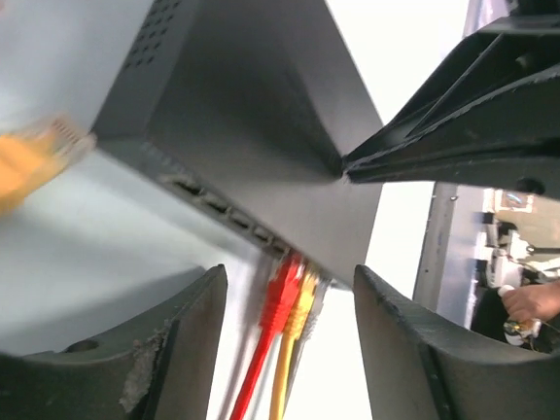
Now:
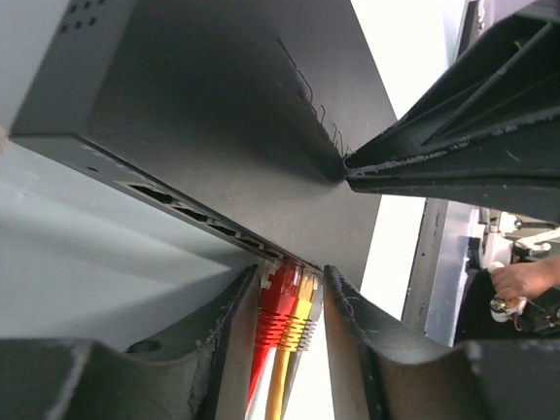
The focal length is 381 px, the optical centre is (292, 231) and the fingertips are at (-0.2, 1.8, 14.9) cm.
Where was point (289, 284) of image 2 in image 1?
[293, 278]
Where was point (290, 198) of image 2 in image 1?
[296, 193]
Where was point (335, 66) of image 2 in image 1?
[335, 93]
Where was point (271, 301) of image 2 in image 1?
[277, 292]
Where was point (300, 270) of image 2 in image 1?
[304, 265]
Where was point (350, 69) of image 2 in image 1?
[347, 95]
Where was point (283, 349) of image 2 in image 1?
[287, 337]
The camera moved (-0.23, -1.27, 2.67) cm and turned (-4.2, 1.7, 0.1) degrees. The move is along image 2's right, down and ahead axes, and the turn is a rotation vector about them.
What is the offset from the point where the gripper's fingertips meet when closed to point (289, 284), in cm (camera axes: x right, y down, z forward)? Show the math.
In image 1: (293, 278)
Lens distortion: small
Without the rotation = (293, 278) rotated by (4.2, -1.7, -0.1) degrees = (282, 250)
Disparity in y = 250 - 284 = -34 px
Pixels from centre = 250 - 231 = 19 px
Depth = (focal length × move down - pixels from centre × move ahead) / disparity = (381 × (-1.27) - 19 × 2.67) / (-34) = (-483.87 - 50.73) / (-34) = -534.6 / (-34) = 15.7 cm
Right of the camera = (x - centre x) × depth / focal length = (289 - 292) × 15.7 / 381 = -0.1 cm
Down from the camera = (y - centre y) × depth / focal length = (284 - 231) × 15.7 / 381 = 2.2 cm
Offset = (right, down, depth) - fingertips = (-0.1, 2.2, 15.7) - (-0.2, 1.8, 14.9) = (0.1, 0.4, 0.8) cm
Is that point where the fingertips would close? yes
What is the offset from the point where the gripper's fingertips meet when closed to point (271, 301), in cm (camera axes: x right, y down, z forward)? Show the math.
In image 1: (277, 292)
Lens distortion: small
Without the rotation = (277, 292) rotated by (4.2, -1.7, -0.1) degrees = (266, 264)
Disparity in y = 264 - 301 = -37 px
Pixels from centre = 264 - 231 = 33 px
Depth = (focal length × move down - pixels from centre × move ahead) / disparity = (381 × (-1.27) - 33 × 2.67) / (-37) = (-483.87 - 88.11) / (-37) = -571.98 / (-37) = 15.5 cm
Right of the camera = (x - centre x) × depth / focal length = (271 - 292) × 15.5 / 381 = -0.9 cm
Down from the camera = (y - centre y) × depth / focal length = (301 - 231) × 15.5 / 381 = 2.8 cm
Offset = (right, down, depth) - fingertips = (-0.9, 2.8, 15.5) - (-0.2, 1.8, 14.9) = (-0.7, 1.0, 0.6) cm
Is that point where the fingertips would close? maybe
